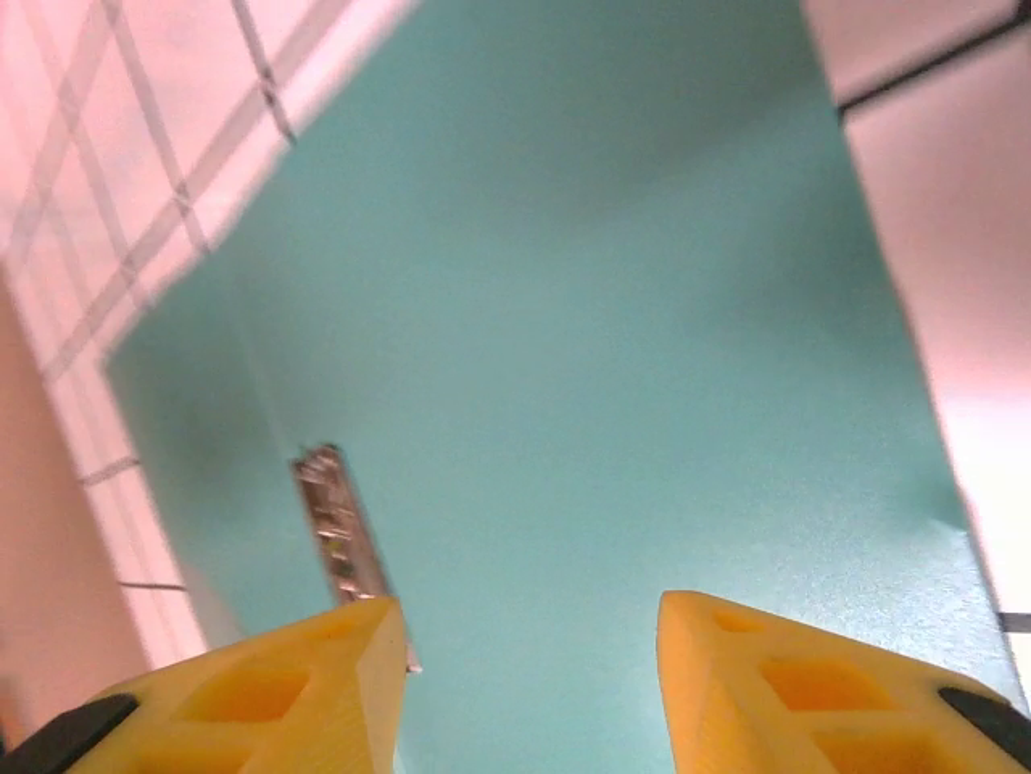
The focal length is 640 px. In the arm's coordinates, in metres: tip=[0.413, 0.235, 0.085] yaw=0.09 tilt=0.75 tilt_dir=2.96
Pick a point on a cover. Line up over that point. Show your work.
Cover: pixel (612, 323)
Where the gripper would land: (742, 473)
Offset right in the image ≈ -0.035 m
Offset up in the image ≈ 0.031 m
Image right, in the arm's axes = (cos(yaw), sin(yaw)) = (cos(0.09), sin(0.09)) = (0.996, 0.090)
Image up, in the arm's axes = (-sin(yaw), cos(yaw)) = (-0.090, 0.996)
Move = offset right * image right + offset up * image up = -0.035 * (0.996, 0.090) + 0.031 * (-0.090, 0.996) = (-0.038, 0.028) m
Target = tip + move = (0.413, 0.235) + (-0.038, 0.028) = (0.375, 0.263) m
Length of the move = sqrt((-0.038)^2 + 0.028^2) = 0.047 m
Lined up already (within 0.02 m)? 0.047 >= 0.02, so no
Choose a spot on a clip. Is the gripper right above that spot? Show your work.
Clip: pixel (339, 532)
Where the gripper would land: (742, 473)
Offset right in the image ≈ -0.175 m
Offset up in the image ≈ -0.074 m
Image right, in the arm's axes = (cos(yaw), sin(yaw)) = (cos(0.09), sin(0.09)) = (0.996, 0.090)
Image up, in the arm's axes = (-sin(yaw), cos(yaw)) = (-0.090, 0.996)
Move = offset right * image right + offset up * image up = -0.175 * (0.996, 0.090) + (-0.074) * (-0.090, 0.996) = (-0.168, -0.089) m
Target = tip + move = (0.413, 0.235) + (-0.168, -0.089) = (0.245, 0.146) m
Length of the move = sqrt((-0.168)^2 + (-0.089)^2) = 0.190 m
Lined up (within 0.02 m)? 0.190 >= 0.02, so no
